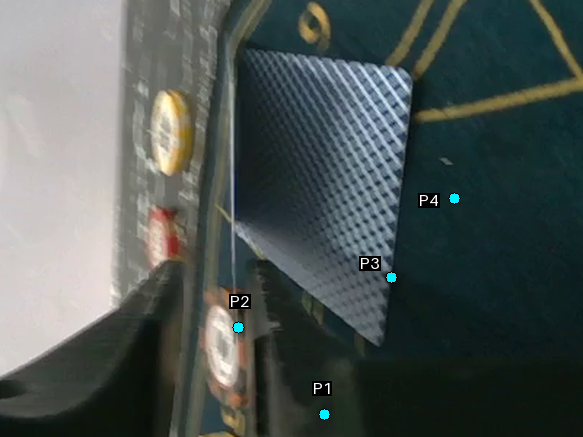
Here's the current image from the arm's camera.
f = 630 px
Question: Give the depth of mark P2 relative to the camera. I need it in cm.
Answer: ~20.2 cm

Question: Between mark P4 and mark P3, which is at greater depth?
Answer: mark P3

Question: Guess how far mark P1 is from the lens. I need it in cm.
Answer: ~3.8 cm

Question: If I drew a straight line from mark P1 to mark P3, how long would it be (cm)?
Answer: ~10.8 cm

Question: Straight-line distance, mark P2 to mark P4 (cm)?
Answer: ~10.0 cm

